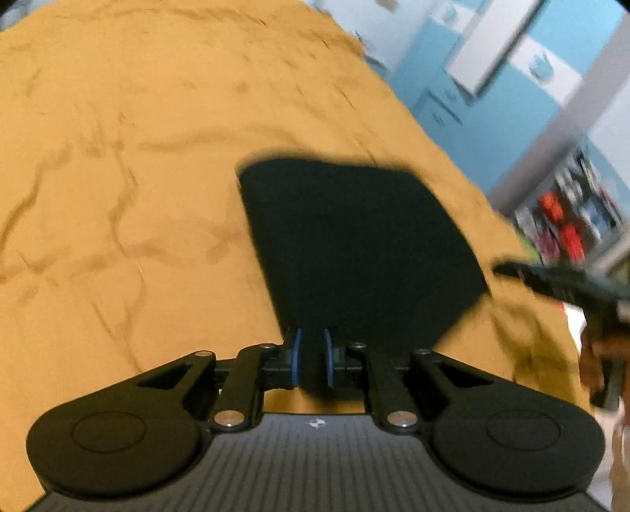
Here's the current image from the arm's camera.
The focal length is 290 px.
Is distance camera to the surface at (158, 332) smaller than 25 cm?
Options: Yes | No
Yes
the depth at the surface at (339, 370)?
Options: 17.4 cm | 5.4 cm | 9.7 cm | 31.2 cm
9.7 cm
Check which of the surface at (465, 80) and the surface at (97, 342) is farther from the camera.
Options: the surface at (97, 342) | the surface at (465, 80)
the surface at (465, 80)
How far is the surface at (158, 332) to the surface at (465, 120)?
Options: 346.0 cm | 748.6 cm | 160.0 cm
160.0 cm
